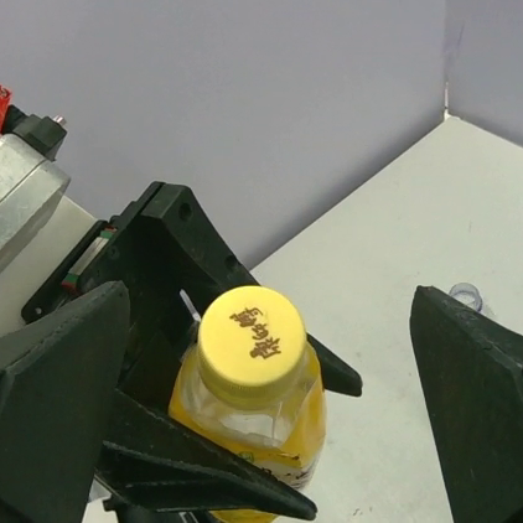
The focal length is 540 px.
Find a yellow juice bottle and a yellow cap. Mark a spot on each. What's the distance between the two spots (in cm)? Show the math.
Yellow juice bottle: pixel (248, 399), depth ≈ 14.8 cm
Yellow cap: pixel (250, 330), depth ≈ 14.8 cm
Difference in the image plane ≈ 1.9 cm
Depth difference = 14.8 - 14.8 = 0.0 cm
Distance = √(difference in the image plane² + depth difference²) = √(1.9² + 0.0²) = 1.9 cm
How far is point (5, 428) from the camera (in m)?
0.08
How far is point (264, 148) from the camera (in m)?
0.75
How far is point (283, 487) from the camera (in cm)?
20.7
